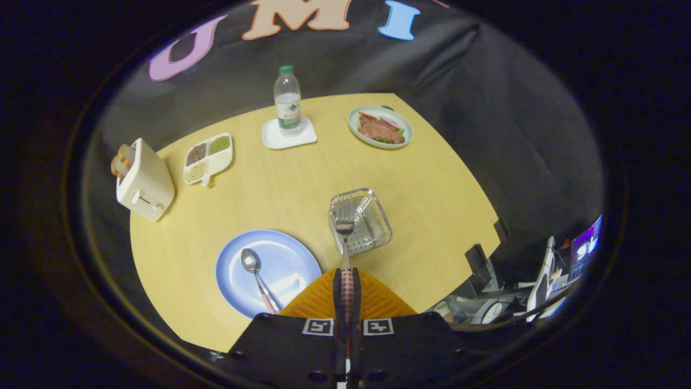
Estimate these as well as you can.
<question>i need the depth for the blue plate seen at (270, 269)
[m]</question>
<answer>0.274 metres</answer>
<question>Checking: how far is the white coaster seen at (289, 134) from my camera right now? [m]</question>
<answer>0.416 metres</answer>
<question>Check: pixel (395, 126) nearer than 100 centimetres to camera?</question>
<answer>Yes</answer>
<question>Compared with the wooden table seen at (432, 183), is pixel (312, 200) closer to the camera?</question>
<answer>Yes</answer>
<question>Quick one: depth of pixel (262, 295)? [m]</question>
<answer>0.241 metres</answer>
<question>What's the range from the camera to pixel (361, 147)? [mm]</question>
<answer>458 millimetres</answer>
